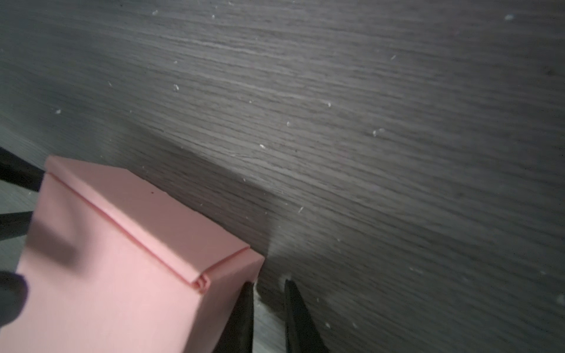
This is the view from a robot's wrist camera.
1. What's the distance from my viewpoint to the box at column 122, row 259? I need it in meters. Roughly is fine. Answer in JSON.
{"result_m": 0.08}
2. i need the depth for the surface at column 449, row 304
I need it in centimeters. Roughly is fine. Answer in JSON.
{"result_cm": 8}
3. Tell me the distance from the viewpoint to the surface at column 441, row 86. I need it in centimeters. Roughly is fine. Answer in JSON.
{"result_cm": 8}
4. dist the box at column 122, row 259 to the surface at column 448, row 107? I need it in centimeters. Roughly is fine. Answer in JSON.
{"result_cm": 14}
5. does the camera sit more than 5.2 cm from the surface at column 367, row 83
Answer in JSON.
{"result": true}
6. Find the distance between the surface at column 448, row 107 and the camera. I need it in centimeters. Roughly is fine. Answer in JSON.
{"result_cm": 8}
